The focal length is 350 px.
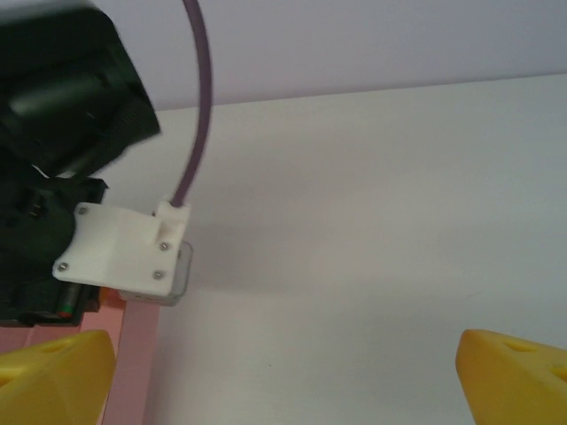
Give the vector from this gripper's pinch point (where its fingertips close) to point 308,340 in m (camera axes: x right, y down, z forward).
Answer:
(0.019, 0.075, 0.204)

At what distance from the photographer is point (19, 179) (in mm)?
170

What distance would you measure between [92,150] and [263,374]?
21.6 cm

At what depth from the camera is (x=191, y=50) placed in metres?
0.603

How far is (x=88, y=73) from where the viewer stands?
0.155 m

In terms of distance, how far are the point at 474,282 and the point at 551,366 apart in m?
0.261

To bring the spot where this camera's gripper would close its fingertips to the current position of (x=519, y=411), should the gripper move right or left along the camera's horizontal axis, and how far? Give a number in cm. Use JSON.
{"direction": "right", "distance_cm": 4.8}

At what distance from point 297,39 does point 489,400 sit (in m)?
0.571

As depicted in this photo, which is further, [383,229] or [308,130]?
[308,130]

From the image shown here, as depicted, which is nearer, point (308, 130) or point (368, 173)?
point (368, 173)

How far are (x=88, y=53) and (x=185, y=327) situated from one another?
25.3 cm

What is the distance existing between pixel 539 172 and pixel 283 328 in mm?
324

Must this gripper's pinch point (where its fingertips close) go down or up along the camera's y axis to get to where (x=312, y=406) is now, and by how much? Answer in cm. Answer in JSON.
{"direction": "down", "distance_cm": 11.2}

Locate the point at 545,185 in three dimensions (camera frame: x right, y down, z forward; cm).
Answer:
(27.5, -2.8, 36.2)

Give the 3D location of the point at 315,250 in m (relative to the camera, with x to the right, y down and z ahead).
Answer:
(0.032, 0.040, 0.364)

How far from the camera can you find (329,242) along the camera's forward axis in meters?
0.367

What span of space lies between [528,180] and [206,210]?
1.219 ft

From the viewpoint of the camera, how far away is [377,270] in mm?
332

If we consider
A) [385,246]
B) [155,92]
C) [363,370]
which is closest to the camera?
[363,370]

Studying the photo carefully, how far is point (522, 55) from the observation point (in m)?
0.503

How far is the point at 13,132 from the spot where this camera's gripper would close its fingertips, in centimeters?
14.9

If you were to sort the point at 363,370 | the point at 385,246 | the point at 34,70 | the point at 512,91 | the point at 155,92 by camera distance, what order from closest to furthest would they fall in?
the point at 34,70, the point at 363,370, the point at 385,246, the point at 512,91, the point at 155,92

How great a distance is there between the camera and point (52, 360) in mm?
72

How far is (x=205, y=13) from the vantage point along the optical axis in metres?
0.548

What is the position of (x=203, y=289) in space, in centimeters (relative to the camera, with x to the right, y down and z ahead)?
(-8.5, 8.0, 35.8)

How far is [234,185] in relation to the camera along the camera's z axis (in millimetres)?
465

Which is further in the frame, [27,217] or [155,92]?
[155,92]
